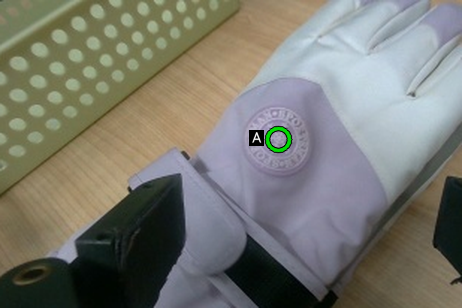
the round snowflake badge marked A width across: 2.6 centimeters.
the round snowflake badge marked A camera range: 12.9 centimeters.
